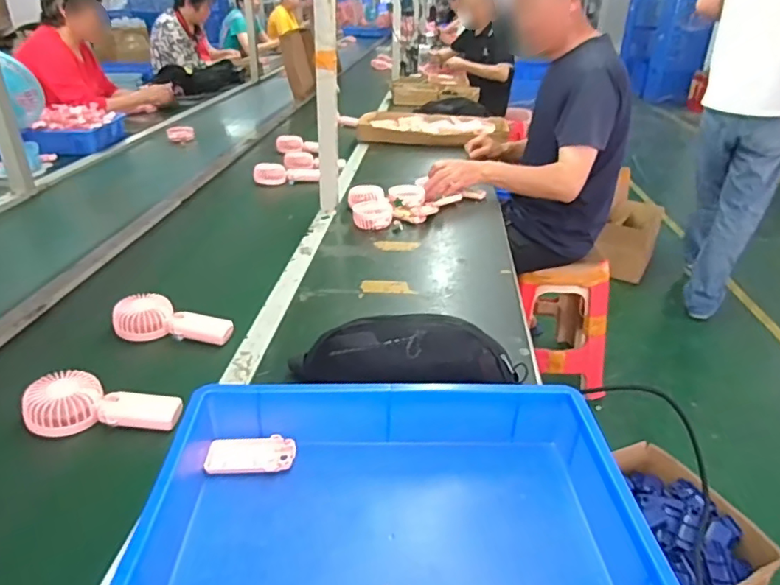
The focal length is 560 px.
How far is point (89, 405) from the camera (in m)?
0.67
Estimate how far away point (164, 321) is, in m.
0.84
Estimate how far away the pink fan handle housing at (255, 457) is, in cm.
62.7
